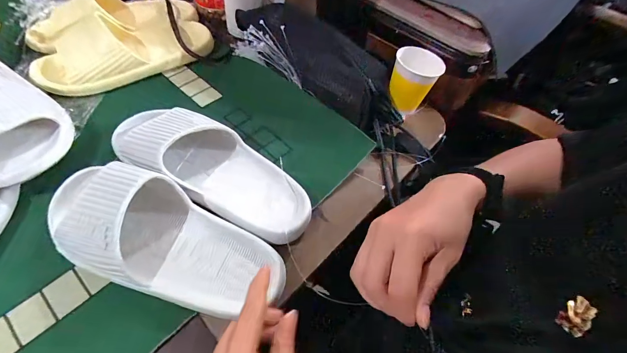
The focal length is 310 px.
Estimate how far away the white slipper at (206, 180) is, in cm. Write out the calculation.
Edge pixels: (125, 119), (308, 223)
True size across the line of sight ≈ 24.7 cm
Size in the image = sqrt((308 - 125)^2 + (223 - 119)^2) = 210 px
Distance = focal length * true size / size in the image = 310 * 24.7 / 210 = 36.5 cm
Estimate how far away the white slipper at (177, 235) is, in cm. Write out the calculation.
Edge pixels: (54, 192), (283, 289)
True size across the line of sight ≈ 24.8 cm
Size in the image = sqrt((283 - 54)^2 + (289 - 192)^2) = 249 px
Distance = focal length * true size / size in the image = 310 * 24.8 / 249 = 30.9 cm
